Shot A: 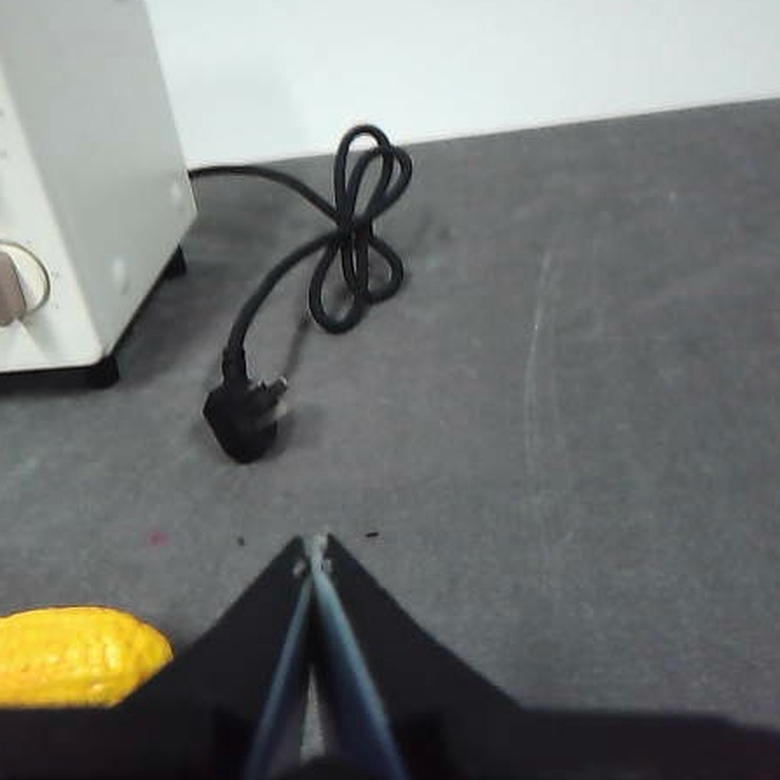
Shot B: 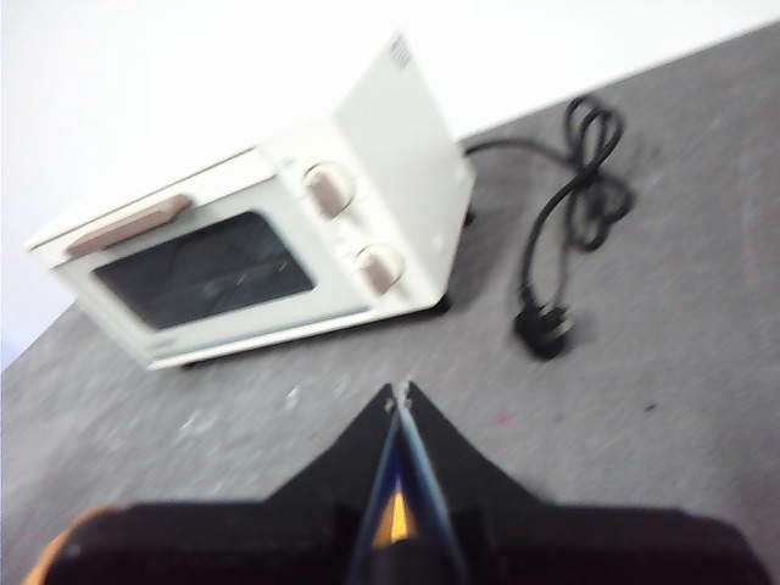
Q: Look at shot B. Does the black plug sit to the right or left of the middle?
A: Right.
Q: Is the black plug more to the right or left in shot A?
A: Left.
